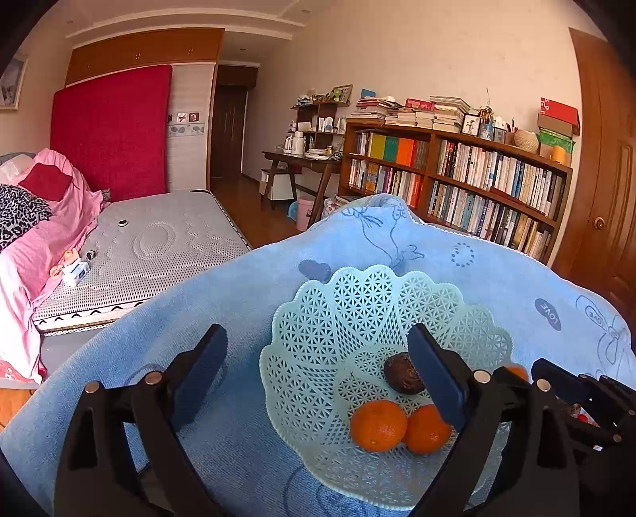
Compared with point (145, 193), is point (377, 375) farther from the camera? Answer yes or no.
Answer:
No
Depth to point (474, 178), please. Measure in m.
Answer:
About 1.071 m
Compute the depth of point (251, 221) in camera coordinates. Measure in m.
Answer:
About 2.517 m
